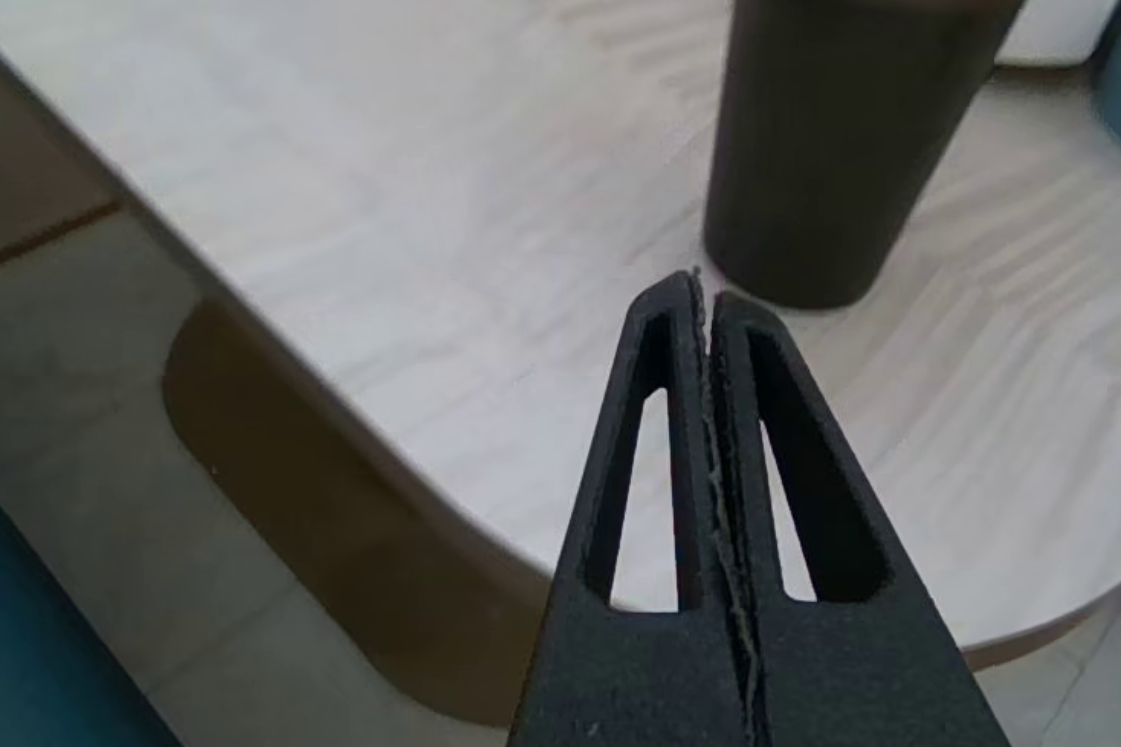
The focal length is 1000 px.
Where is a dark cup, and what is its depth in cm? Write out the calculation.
Location: (857, 138)
Edge pixels: (726, 76), (966, 111)
Size in pixels = √((966 − 726)² + (111 − 76)²) = 243 px
Physical size ≈ 6.8 cm
Distance = focal length × physical size / size in pixels = 1000 × 6.8 / 243 = 28.0 cm
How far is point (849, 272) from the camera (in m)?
0.325
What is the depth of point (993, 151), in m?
0.420
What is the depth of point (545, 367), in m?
0.316
